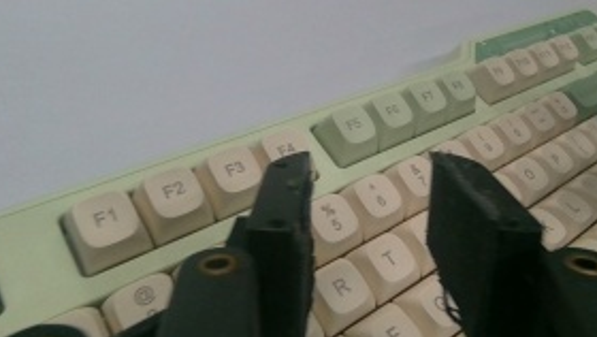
At what distance from the camera does the point at 551,156 appear (m)? Just the number.
0.182
does the camera sit more than 0.1 m from the point at 525,257
Yes or no?
No.
Estimate depth: the point at 269,50. Give it in m. Just the number.
0.244
Please tell me the depth of the point at 233,310 as seen from the camera. Give it in m. Just the number.
0.063
